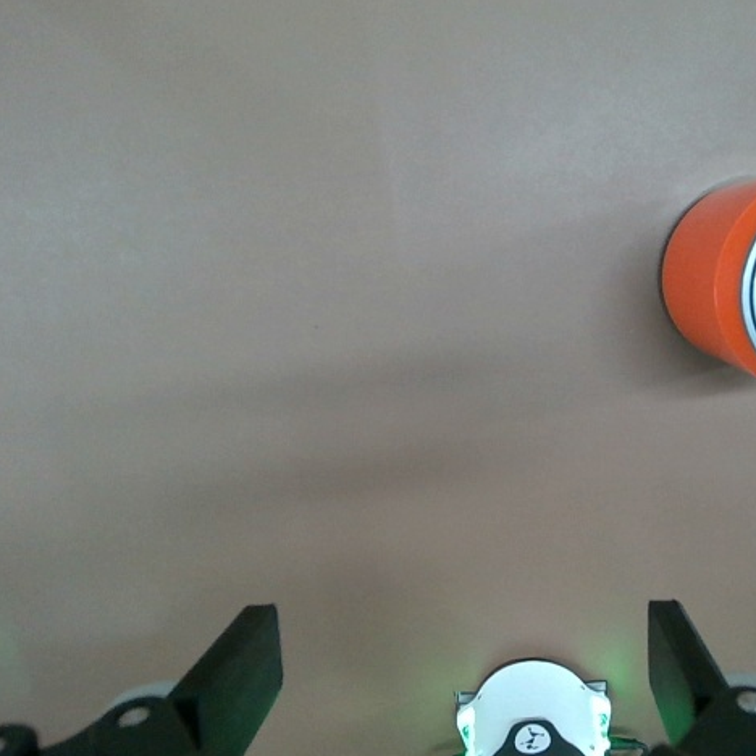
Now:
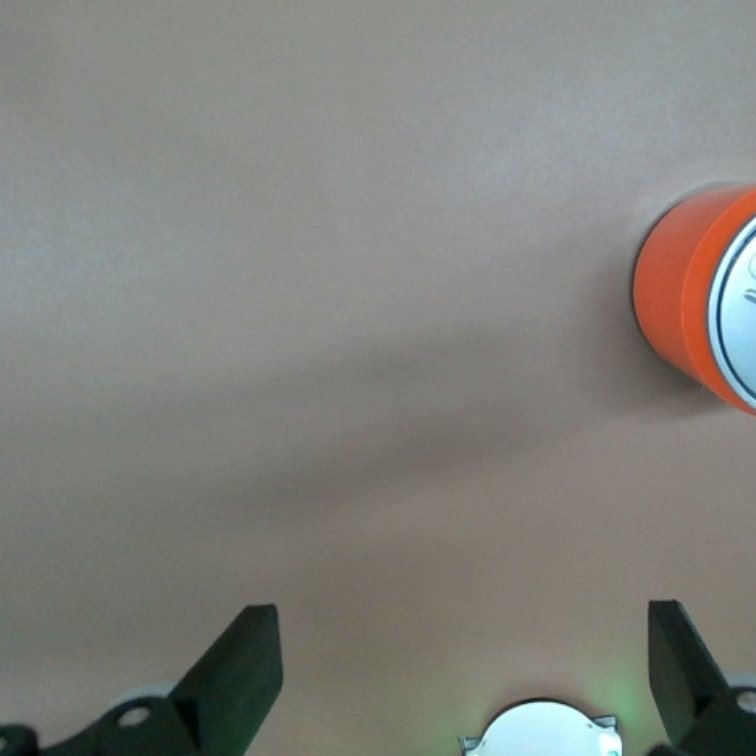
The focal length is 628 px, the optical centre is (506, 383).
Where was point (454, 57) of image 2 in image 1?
[515, 35]
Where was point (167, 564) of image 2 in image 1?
[190, 499]
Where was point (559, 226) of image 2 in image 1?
[598, 204]
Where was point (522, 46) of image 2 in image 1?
[579, 31]
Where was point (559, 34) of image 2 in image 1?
[615, 23]
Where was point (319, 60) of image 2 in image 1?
[387, 27]
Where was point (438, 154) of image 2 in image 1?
[491, 125]
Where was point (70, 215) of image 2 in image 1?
[134, 153]
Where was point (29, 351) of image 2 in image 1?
[81, 280]
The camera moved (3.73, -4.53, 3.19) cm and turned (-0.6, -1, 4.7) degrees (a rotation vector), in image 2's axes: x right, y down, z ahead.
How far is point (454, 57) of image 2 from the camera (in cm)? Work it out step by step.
Same point in image 1: (515, 35)
Lens distortion: small
Corrected for the turn = (515, 35) rotated by (0.6, 1, -4.7) degrees = (497, 26)
Shift in x = 497 - 454 = 43 px
Pixels from centre = 497 - 506 = -9 px
Depth = (focal length · move right - pixels from centre · move ahead) / shift = (628 · 3.73 - (-9) · 3.19) / 43 = (2342.44 - (-28.71)) / 43 = 2371.15 / 43 = 55.1 cm
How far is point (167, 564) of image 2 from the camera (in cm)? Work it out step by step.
Same point in image 1: (190, 499)
Lens distortion: small
Corrected for the turn = (190, 499) rotated by (0.6, 1, -4.7) degrees = (214, 516)
Shift in y = 516 - 564 = -48 px
Pixels from centre = 516 - 383 = 133 px
Depth = (focal length · move down - pixels from centre · move ahead) / shift = (628 · (-4.53) - 133 · 3.19) / (-48) = (-2844.84 - 424.27) / (-48) = -3269.11 / (-48) = 68.1 cm
